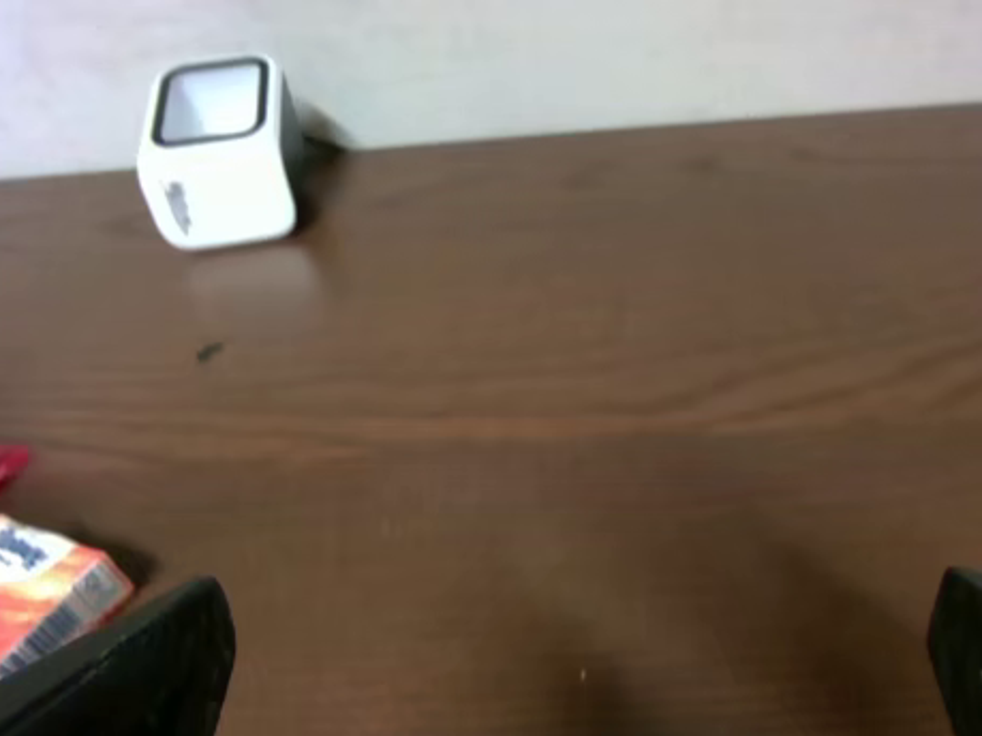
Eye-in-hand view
- Suppose the image is a map with north at the top. Is the white barcode scanner north of the small orange packet at pixel (22, 589)?
= yes
- In a depth map where nearer surfaces are rendered brighter, which of the white barcode scanner or the small orange packet at pixel (22, 589) would appear darker?
= the white barcode scanner
- If this photo were printed as a transparency, would the small orange packet at pixel (22, 589) appear on the right or left when viewed face-down?
= right
- If the photo were read like a map with north at the top, which of the white barcode scanner or the small orange packet at pixel (22, 589) would be further north?
= the white barcode scanner
